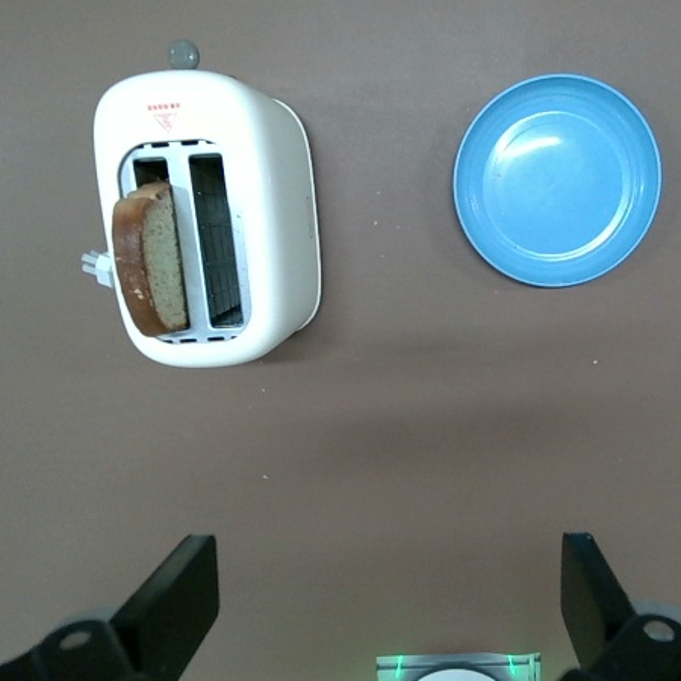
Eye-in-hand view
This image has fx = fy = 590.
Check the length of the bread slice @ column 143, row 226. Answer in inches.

4 inches.

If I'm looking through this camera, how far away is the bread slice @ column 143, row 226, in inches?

15 inches.

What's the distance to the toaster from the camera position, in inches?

17 inches.

